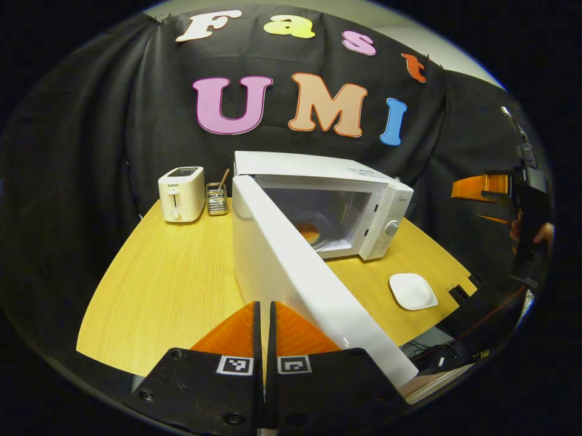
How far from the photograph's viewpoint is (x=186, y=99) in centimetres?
55.9

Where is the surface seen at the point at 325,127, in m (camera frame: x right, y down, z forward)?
(0.151, -0.417, 0.703)

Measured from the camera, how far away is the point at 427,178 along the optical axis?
3.118 ft

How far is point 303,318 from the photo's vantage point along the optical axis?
0.108 meters

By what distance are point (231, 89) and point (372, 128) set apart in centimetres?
62.7

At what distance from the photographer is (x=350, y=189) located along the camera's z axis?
383 mm

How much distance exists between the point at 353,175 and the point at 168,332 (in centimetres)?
50.2

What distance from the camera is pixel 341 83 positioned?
59.0 centimetres

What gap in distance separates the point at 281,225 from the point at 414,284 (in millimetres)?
480

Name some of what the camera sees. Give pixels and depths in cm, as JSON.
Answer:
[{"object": "white microwave", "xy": [327, 200], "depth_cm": 58.7}, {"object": "white plate", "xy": [413, 292], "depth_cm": 40.6}, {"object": "toaster", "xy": [181, 194], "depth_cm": 51.8}, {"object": "utensil holder", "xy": [216, 198], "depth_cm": 65.5}, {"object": "table", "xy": [169, 284], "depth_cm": 32.4}]

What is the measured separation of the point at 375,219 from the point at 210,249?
43.5cm

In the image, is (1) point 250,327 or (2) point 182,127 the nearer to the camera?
(1) point 250,327

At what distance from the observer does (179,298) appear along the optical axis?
301 mm

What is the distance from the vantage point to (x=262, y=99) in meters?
0.608

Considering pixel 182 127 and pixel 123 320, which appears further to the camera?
pixel 182 127

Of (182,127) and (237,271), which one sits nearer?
(237,271)

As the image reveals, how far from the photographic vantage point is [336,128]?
710mm

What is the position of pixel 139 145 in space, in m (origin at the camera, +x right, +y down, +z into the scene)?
(-0.622, -0.364, 0.573)
